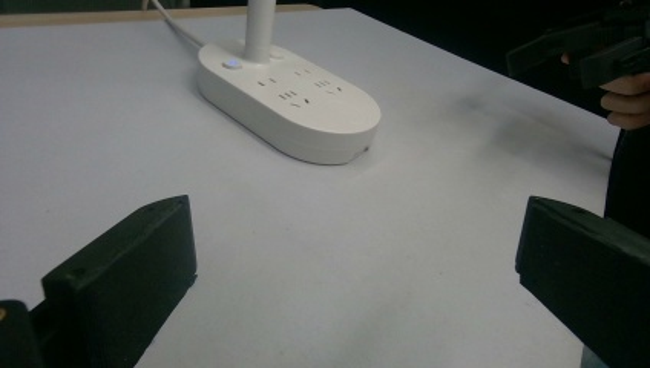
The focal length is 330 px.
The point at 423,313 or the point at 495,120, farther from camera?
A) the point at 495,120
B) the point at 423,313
A
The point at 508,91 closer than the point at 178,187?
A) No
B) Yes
A
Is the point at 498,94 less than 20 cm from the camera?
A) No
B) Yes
A
